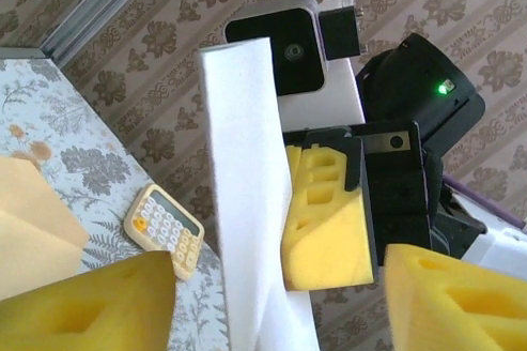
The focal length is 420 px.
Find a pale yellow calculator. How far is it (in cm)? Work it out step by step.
Location: (159, 224)
Opposite edges: (133, 202), (198, 256)
Apparent span = sqrt((198 - 133)**2 + (256 - 202)**2) = 85 px
Actual span ~ 12.9 cm
Depth = focal length * actual span / apparent span = 420 * 12.9 / 85 = 63.7 cm
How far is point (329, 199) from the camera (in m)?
0.146
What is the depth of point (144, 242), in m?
0.571
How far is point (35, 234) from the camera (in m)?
0.457
